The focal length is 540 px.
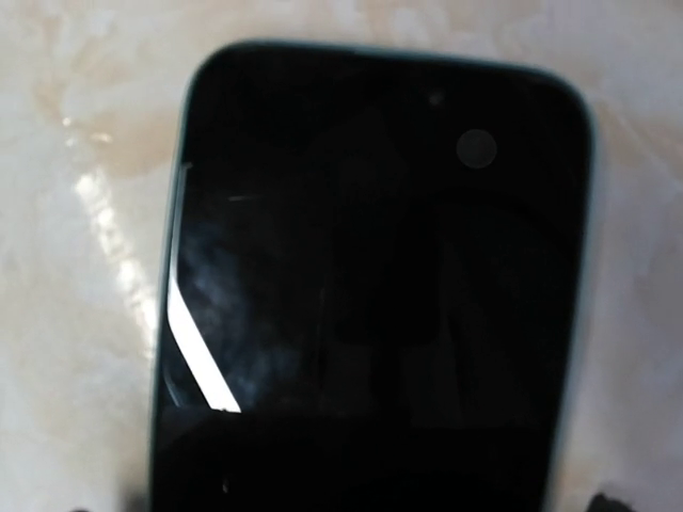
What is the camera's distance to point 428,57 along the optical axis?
0.097 metres

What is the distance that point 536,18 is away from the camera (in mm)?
96

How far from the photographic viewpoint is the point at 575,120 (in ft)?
0.297

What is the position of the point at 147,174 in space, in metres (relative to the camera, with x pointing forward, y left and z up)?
(0.102, 0.037, 0.016)

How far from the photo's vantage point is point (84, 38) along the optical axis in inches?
4.05

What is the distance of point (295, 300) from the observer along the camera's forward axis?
0.093m

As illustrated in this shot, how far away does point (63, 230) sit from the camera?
10.3cm

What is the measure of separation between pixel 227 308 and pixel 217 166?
0.083 feet

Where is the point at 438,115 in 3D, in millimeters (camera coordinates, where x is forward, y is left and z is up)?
(90, -17, 24)

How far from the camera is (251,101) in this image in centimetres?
9.4

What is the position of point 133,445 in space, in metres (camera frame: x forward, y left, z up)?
(0.102, 0.040, -0.038)

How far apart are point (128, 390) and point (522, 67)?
98 mm

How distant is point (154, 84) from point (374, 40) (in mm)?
44

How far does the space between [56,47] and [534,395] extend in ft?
0.387

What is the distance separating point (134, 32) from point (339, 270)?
0.210 feet

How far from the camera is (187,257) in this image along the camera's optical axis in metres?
0.096

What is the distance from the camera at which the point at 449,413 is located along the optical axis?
93 millimetres

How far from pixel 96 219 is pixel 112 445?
0.150 feet
